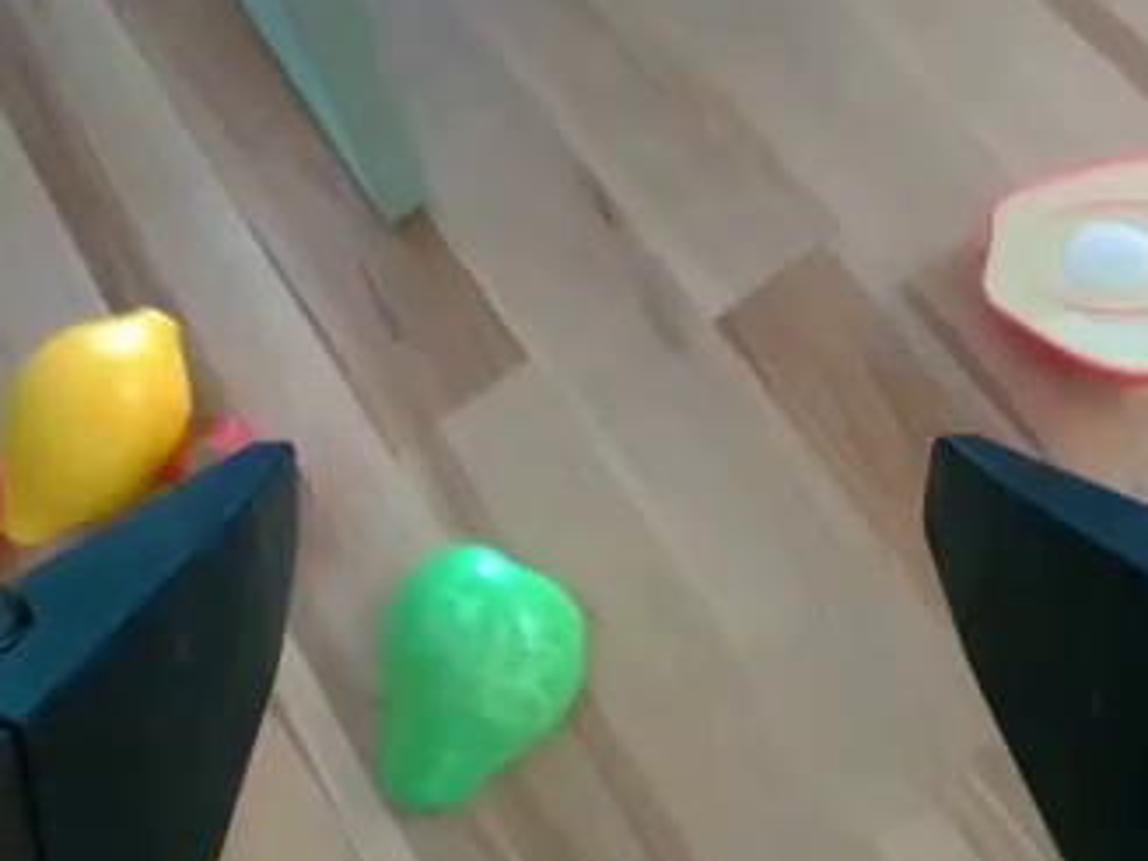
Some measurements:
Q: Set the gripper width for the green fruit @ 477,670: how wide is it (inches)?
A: 1.9 inches
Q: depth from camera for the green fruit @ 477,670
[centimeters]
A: 25.2 centimeters
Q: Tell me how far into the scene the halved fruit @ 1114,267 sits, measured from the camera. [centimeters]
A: 26.2 centimeters
